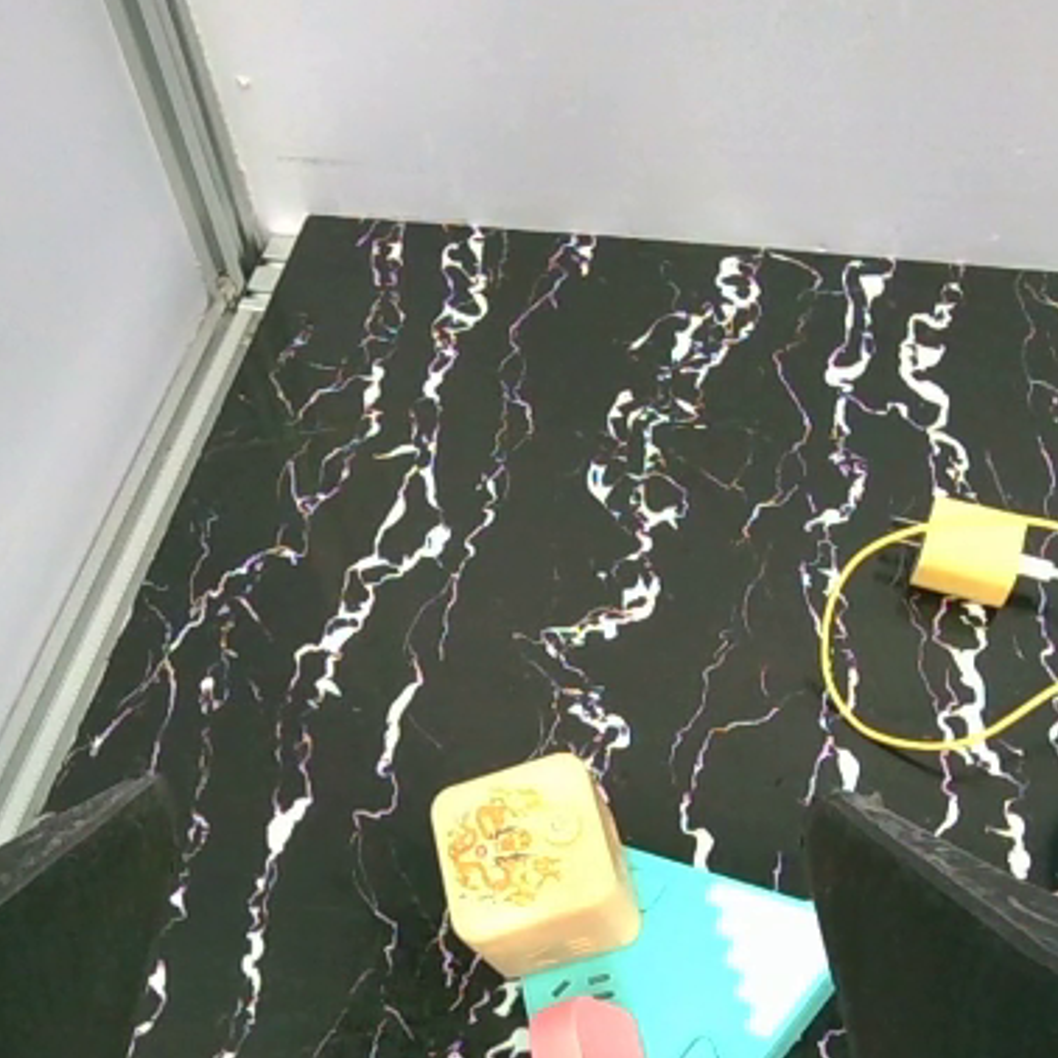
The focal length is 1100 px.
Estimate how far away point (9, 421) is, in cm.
52.9
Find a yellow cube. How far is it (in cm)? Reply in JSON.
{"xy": [527, 863], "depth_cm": 35.8}
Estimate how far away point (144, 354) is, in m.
0.642
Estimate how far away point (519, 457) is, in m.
0.571
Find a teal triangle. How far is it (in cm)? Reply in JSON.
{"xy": [729, 969], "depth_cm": 38.2}
